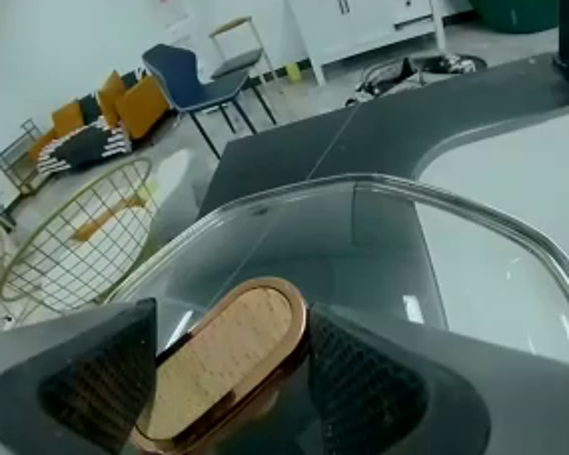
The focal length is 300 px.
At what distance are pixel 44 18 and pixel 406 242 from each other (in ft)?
12.73

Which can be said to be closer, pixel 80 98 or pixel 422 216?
pixel 422 216

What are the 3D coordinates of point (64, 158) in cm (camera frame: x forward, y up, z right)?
(281.0, 70.2, -247.8)

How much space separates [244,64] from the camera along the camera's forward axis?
75.13 inches

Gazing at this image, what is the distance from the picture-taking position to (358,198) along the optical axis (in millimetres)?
220

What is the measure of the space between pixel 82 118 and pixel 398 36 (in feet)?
10.79

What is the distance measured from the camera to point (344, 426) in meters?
0.09

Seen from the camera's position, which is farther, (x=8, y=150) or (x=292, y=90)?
(x=8, y=150)

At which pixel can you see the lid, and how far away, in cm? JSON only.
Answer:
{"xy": [456, 258], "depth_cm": 16.8}

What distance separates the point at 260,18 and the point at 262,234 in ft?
8.70

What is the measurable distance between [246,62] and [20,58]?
9.855 ft

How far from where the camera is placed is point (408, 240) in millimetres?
188

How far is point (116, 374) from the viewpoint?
77mm

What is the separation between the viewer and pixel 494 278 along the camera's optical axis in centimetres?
15.3

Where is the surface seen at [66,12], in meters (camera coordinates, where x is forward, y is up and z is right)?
(2.074, 2.132, -2.191)

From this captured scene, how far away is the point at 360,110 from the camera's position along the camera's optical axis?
0.992ft

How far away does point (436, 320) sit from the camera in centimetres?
15.4

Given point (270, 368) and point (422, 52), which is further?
point (422, 52)
